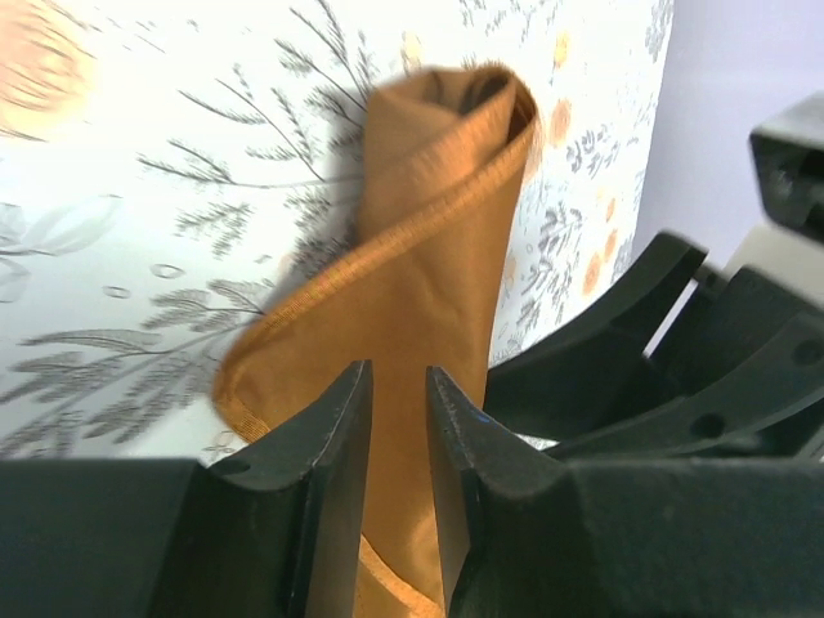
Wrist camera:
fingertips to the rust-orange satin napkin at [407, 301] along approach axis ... 1.0 in
